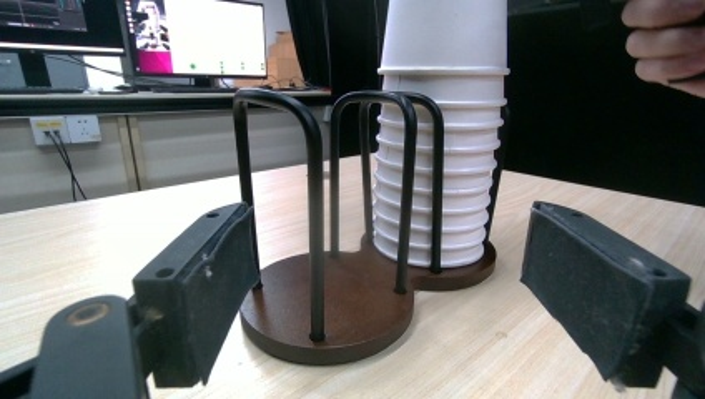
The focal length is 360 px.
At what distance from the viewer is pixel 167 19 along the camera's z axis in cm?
153.1

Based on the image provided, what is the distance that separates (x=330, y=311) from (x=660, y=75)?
26.7 cm

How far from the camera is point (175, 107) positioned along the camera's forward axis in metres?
1.31

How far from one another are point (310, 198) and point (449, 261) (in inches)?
5.39

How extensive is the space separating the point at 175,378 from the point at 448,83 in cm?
20.3

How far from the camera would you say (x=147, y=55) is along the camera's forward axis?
5.016 ft

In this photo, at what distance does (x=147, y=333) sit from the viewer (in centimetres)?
6.3

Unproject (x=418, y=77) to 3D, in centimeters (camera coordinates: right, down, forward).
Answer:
(4.0, -7.6, 22.3)

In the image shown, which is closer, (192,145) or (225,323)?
(225,323)

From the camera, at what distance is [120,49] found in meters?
1.49

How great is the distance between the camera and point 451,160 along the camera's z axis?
0.751 ft

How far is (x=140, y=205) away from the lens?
402mm

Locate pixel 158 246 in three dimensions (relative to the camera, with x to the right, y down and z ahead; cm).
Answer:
(-16.5, 4.0, 30.5)

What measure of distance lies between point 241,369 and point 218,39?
1.82 m

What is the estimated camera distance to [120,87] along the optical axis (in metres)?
1.48

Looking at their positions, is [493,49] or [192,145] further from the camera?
[192,145]

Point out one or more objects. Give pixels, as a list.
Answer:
- cup holder (328, 306)

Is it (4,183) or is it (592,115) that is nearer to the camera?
(592,115)
